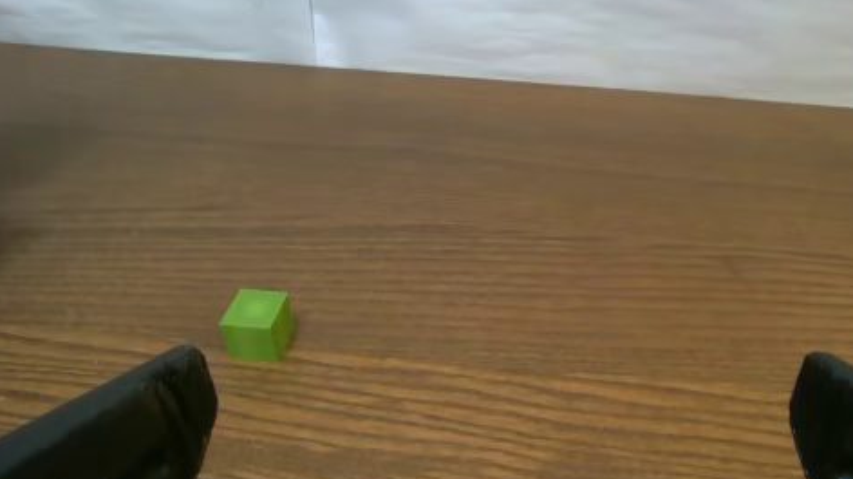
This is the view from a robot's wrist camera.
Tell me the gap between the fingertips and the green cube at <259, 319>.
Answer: 9.5 inches
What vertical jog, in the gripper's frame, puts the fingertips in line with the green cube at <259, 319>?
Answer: down by 4.9 inches
